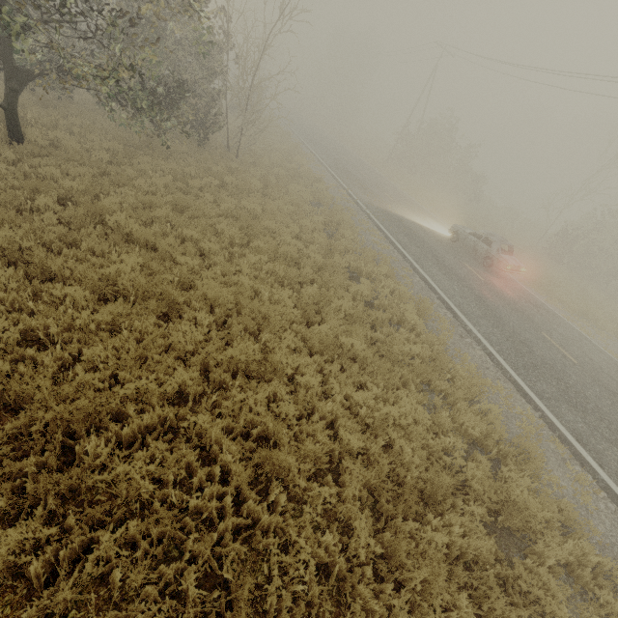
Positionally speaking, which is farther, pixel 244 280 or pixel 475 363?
pixel 475 363

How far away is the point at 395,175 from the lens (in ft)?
104

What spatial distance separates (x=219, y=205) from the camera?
11.6 meters

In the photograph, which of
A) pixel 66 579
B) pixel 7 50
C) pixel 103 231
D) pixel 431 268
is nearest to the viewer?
pixel 66 579

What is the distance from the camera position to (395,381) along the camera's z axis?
693 centimetres

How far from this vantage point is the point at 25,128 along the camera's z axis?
1041 cm

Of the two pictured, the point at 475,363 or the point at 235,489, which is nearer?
the point at 235,489

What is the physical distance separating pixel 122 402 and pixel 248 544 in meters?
2.68

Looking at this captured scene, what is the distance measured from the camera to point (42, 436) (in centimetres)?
409

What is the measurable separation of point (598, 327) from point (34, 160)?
2374 cm

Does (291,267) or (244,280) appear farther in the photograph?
(291,267)

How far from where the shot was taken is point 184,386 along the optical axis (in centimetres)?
520

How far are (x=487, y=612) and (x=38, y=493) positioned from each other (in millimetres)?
5743

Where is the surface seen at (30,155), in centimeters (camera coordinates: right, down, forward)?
(-842, -462, 934)

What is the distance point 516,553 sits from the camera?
16.1 ft

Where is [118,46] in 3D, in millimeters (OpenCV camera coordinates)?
(-4306, -5919, 6977)

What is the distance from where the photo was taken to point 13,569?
10.1ft

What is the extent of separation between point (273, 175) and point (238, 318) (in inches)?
490

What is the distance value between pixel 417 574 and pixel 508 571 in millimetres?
1698

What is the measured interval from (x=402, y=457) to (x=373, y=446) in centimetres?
50

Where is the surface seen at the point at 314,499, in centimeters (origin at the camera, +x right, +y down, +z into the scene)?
(8, 272, 441)

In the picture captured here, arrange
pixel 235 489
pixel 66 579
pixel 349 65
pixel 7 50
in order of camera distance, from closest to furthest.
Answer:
pixel 66 579, pixel 235 489, pixel 7 50, pixel 349 65
